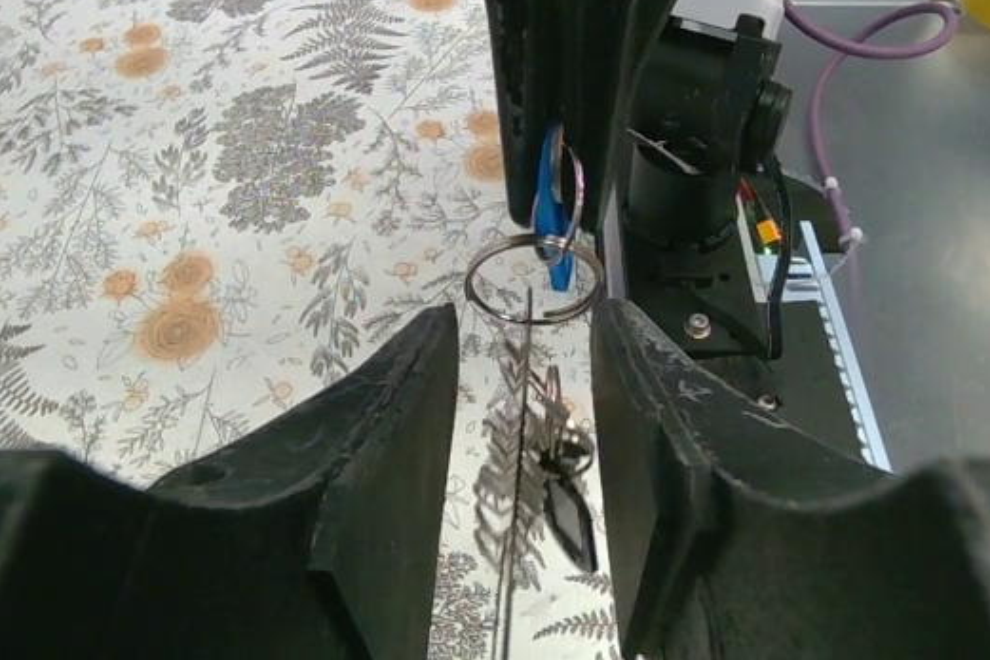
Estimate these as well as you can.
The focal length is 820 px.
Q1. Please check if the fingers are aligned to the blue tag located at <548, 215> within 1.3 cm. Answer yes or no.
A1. no

